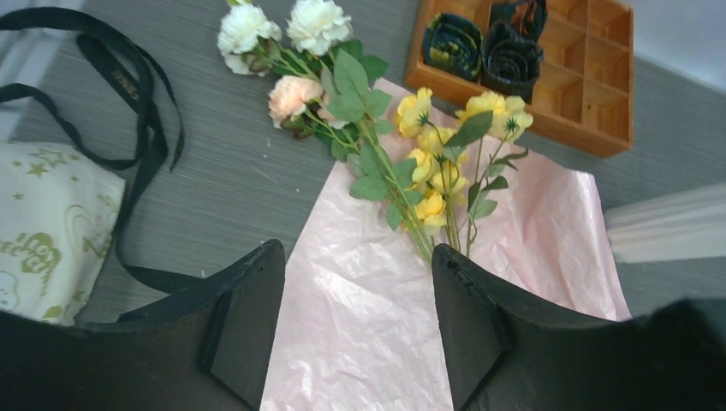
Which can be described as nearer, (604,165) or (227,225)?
(227,225)

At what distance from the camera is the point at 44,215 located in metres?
0.299

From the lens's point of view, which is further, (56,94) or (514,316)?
(56,94)

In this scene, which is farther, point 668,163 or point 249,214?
point 668,163

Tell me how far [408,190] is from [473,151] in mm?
135

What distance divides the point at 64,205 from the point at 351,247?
0.903 ft

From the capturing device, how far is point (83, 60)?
0.407 metres

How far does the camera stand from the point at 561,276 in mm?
455

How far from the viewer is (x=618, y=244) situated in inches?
19.98

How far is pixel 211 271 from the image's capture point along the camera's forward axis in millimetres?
394

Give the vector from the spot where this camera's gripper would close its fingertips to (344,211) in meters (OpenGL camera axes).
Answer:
(-0.019, 0.013, -0.296)

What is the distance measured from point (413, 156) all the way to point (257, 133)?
18.8cm

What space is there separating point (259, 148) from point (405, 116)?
17.8cm

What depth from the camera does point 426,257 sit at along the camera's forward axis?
1.465ft

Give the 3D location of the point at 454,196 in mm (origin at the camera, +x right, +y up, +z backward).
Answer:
(114, 14, -461)

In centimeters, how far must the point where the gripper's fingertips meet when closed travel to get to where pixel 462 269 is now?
5.0

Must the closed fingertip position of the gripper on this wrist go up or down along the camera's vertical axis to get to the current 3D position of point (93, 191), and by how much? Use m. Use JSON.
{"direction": "up", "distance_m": 0.033}

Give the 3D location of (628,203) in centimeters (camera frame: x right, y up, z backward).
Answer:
(41.6, 0.7, -57.3)

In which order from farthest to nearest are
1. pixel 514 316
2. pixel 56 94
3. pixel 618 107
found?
pixel 618 107 > pixel 56 94 > pixel 514 316

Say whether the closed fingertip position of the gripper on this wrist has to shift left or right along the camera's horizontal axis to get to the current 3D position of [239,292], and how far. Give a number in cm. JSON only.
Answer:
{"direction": "left", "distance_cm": 3.0}

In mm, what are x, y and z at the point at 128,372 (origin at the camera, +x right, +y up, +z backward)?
(-34, -24, -53)

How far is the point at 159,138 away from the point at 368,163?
234 millimetres

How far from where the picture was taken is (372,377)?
408 mm

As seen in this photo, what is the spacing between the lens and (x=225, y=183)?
1.371ft

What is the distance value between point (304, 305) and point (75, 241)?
21.7 cm

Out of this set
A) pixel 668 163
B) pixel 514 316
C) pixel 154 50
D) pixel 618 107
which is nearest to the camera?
pixel 514 316

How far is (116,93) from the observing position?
1.337 feet
